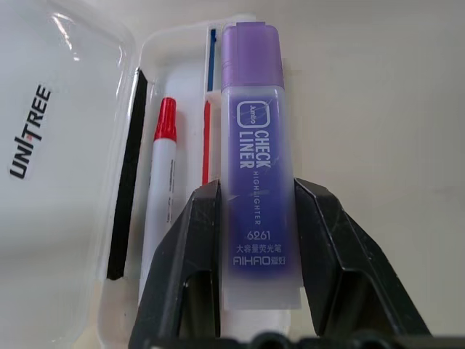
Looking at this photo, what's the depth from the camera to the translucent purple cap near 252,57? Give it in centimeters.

10.6 centimetres

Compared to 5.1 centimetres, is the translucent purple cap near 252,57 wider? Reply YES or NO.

NO

